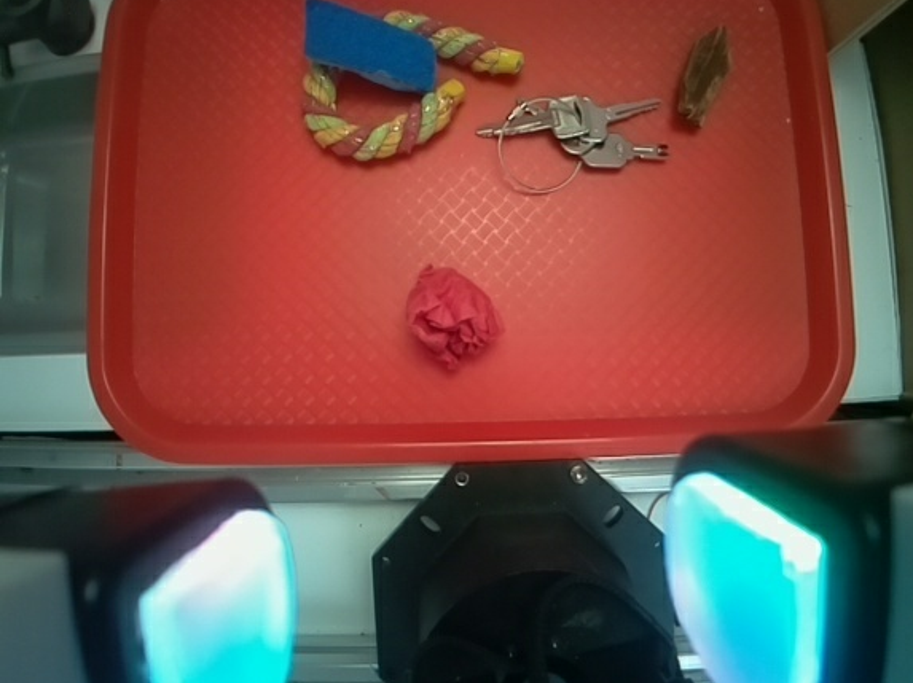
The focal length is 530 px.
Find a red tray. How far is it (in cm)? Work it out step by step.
Pixel: (145, 400)
Edge pixels: (91, 201), (842, 201)
Size in pixels = 842 − 91 = 751 px
Actual size ≈ 41.5 cm
Depth = focal length × actual size / size in pixels = 530 × 41.5 / 751 = 29.3 cm
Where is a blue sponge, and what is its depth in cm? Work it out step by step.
Pixel: (370, 43)
Edge pixels: (307, 26), (435, 70)
Size in pixels = √((435 − 307)² + (70 − 26)²) = 135 px
Actual size ≈ 6.7 cm
Depth = focal length × actual size / size in pixels = 530 × 6.7 / 135 = 26.3 cm
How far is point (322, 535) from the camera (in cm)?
28.0
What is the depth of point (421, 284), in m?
0.257
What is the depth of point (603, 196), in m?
0.291
